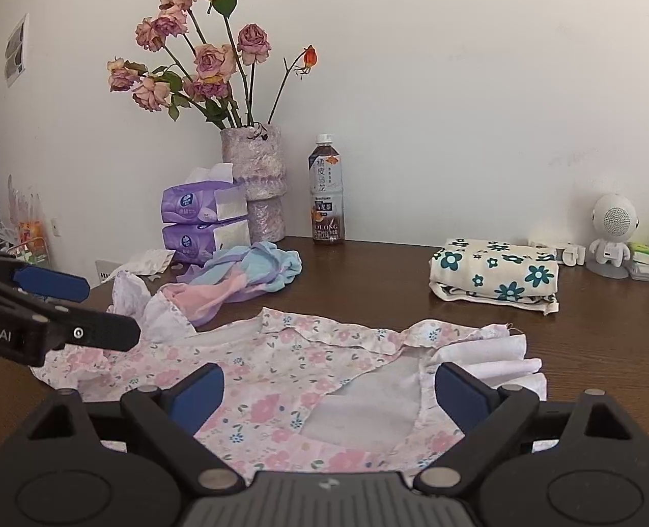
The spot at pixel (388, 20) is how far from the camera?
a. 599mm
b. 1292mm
a

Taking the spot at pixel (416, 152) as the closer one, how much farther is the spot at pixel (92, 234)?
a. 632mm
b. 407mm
a

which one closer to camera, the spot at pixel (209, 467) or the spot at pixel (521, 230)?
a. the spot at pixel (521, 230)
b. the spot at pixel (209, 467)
b

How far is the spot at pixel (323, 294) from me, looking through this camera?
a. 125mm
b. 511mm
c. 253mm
b

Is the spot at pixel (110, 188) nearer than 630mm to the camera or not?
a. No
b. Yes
a

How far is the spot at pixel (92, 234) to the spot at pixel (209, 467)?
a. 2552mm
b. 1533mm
b

